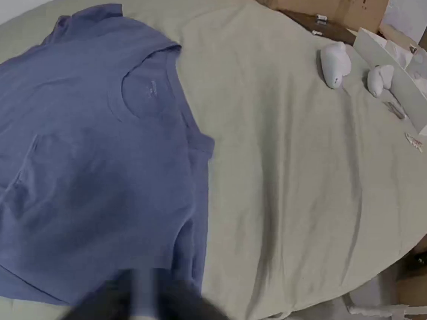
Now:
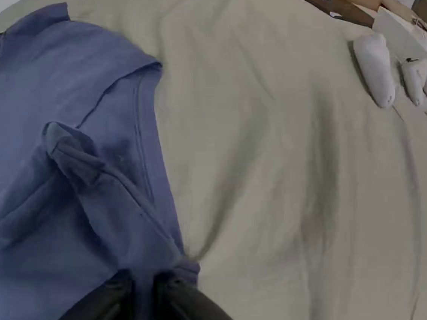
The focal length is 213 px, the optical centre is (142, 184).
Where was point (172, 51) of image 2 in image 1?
[187, 43]
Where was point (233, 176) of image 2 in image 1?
[212, 97]
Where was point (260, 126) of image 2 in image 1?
[231, 80]
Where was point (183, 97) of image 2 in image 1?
[190, 64]
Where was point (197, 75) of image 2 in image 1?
[200, 55]
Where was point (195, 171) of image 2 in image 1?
[192, 93]
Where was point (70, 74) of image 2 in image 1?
[124, 46]
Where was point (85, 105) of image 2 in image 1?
[134, 62]
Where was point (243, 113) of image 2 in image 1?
[223, 74]
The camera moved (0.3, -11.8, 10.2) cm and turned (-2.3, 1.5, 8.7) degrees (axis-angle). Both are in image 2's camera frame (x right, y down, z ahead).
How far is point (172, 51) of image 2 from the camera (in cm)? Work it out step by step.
Same point in image 1: (187, 43)
Lens distortion: too large to triangulate
Depth by eye ≈ 18.1 cm
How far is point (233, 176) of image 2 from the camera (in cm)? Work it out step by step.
Same point in image 1: (212, 97)
Lens distortion: too large to triangulate
Depth by eye ≈ 12.6 cm
